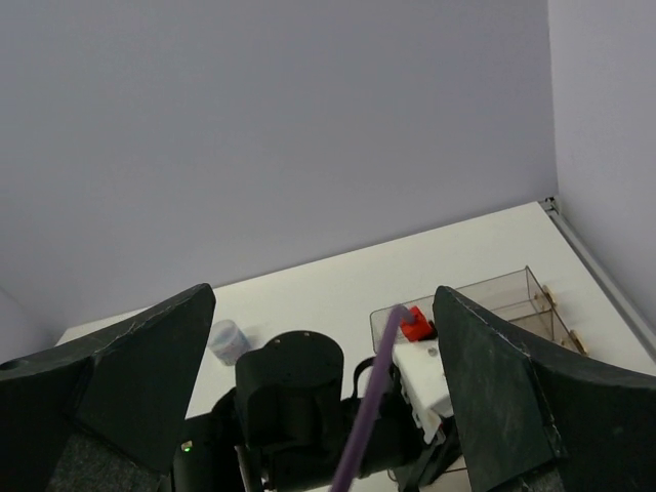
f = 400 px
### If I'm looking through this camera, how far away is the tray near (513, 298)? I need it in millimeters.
567 millimeters

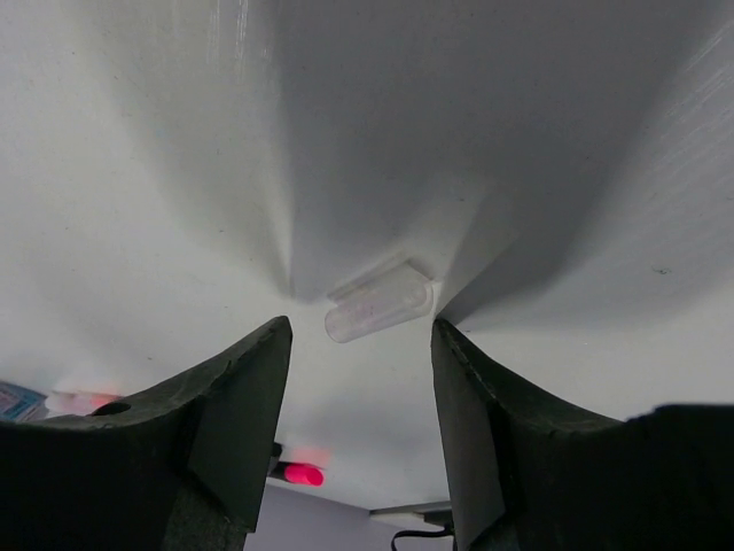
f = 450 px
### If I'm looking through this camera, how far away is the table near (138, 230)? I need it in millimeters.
135 millimeters

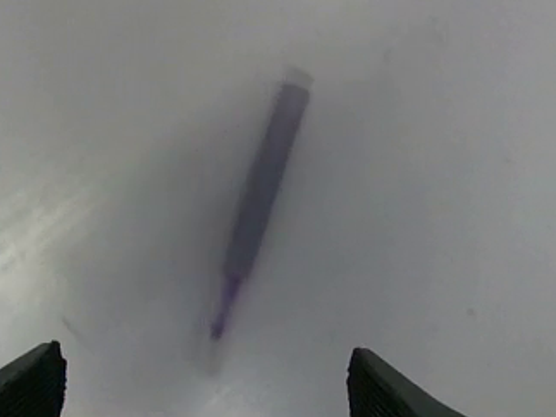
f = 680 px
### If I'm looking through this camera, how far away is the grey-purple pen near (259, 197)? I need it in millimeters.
260 millimeters

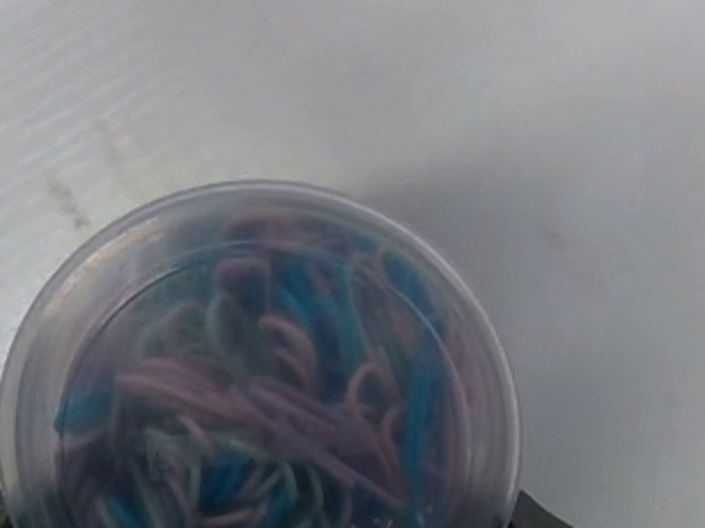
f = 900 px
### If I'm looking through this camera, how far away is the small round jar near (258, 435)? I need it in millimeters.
96 millimeters

